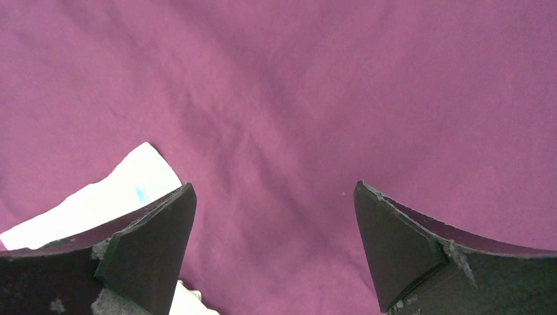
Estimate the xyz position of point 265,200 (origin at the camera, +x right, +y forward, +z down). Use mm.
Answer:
(-10, 232, 34)

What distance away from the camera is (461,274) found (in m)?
0.063

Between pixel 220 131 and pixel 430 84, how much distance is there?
0.184 m

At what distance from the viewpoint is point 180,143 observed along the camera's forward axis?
0.725 ft

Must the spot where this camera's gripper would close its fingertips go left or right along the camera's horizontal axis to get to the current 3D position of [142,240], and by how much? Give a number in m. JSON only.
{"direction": "left", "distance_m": 0.042}

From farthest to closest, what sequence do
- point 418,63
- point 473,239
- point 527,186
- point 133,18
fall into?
point 527,186 → point 418,63 → point 133,18 → point 473,239

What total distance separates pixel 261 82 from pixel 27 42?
170 mm

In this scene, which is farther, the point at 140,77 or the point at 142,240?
the point at 140,77

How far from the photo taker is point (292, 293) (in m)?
0.240

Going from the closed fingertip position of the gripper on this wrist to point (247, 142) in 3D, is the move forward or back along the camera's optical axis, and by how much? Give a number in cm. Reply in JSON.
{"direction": "forward", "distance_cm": 7.8}

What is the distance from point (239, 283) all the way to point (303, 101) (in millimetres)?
159

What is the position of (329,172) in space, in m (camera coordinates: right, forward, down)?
(0.044, 0.238, 0.012)

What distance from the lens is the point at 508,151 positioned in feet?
0.850

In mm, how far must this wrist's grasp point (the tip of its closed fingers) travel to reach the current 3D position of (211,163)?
91

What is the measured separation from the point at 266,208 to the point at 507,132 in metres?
0.231

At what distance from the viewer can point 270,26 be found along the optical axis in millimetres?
225

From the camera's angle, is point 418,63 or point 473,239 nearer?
point 473,239

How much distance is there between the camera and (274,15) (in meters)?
0.224

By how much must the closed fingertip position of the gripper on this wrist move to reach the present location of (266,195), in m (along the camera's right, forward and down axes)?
(-0.007, 0.083, 0.013)

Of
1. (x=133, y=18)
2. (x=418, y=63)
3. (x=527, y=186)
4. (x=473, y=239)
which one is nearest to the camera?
(x=473, y=239)

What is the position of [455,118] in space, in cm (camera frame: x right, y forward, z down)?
(15.8, 25.0, -3.6)

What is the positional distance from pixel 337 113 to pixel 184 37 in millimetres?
135

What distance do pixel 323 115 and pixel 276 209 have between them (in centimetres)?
8.6

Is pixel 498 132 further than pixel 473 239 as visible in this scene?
Yes

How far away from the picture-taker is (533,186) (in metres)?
0.265

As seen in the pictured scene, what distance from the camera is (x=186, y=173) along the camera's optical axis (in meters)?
0.223

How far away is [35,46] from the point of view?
0.668 feet
